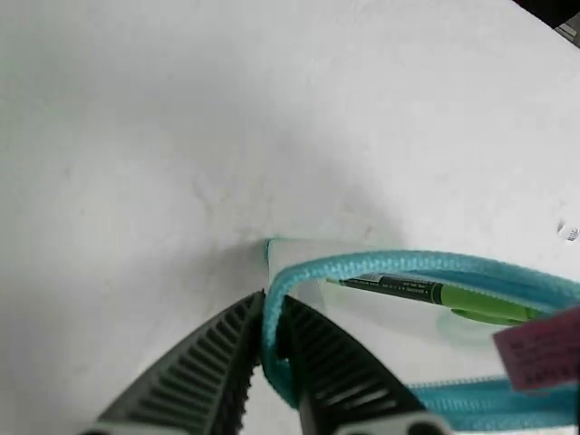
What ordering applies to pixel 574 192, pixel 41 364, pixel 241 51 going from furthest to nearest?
pixel 574 192 > pixel 241 51 > pixel 41 364

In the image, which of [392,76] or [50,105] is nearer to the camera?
[50,105]

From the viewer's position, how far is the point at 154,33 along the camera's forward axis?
0.990 feet

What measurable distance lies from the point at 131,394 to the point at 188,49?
276mm

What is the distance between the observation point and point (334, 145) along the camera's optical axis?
0.317 m

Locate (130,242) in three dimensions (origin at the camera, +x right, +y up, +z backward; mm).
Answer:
(-111, -16, -285)

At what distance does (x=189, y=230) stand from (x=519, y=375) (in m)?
0.234

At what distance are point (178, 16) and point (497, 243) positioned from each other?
0.999ft

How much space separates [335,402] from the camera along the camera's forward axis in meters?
0.085

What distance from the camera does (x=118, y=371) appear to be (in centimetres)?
27.6

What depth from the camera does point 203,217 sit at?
0.969 ft

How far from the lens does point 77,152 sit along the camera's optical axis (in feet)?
0.933

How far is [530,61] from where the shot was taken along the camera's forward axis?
35.5 cm

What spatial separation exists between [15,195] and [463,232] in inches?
12.93

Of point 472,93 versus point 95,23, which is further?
point 472,93

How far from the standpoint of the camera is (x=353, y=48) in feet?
1.075

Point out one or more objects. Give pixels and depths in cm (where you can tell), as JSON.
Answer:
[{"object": "eraser", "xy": [542, 350], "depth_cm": 9.6}, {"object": "green pen", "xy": [435, 294]}]

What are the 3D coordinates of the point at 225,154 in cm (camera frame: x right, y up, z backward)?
(-4.8, 4.7, -30.2)
